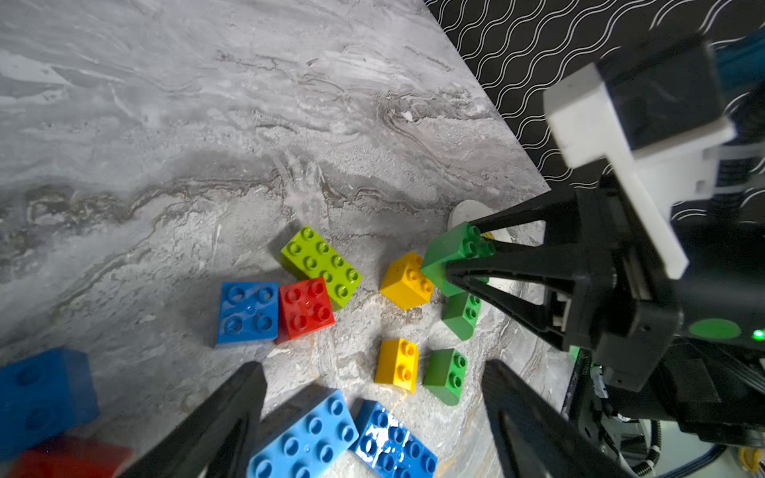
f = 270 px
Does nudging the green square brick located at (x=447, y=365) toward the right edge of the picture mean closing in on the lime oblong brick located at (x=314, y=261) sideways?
no
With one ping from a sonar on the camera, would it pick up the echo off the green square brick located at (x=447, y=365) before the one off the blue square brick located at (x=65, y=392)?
no
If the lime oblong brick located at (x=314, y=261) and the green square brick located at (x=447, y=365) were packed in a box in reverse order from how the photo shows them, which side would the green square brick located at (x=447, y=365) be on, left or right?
left
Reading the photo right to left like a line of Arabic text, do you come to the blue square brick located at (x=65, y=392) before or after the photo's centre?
after
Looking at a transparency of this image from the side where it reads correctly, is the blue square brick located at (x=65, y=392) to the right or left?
left
